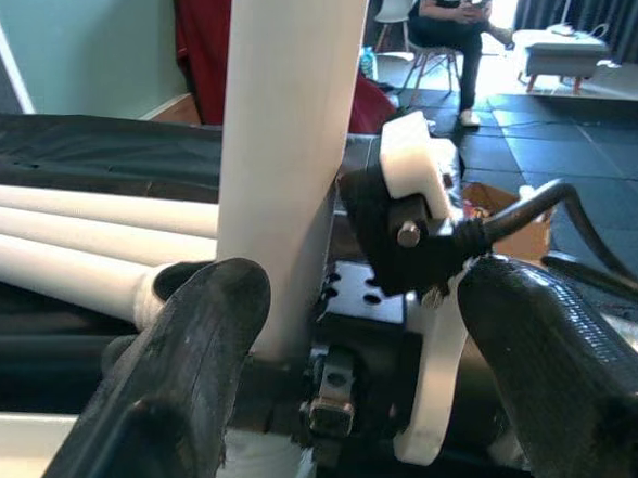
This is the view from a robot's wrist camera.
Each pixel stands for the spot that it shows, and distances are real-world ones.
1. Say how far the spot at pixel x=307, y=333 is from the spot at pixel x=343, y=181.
approximately 56 millimetres
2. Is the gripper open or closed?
The gripper is open, with a wide gap between its fingers.
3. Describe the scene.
Two dark gripper fingers are in the foreground, in front of thick white tubes and a black and white mechanical part with a black cable. Behind them is a room with dark floor tiles, a pale green wall and some red fabric. A person sits on a white chair in the background.
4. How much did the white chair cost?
I can't tell the chair's price from the photo.
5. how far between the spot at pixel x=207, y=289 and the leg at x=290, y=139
approximately 56 millimetres
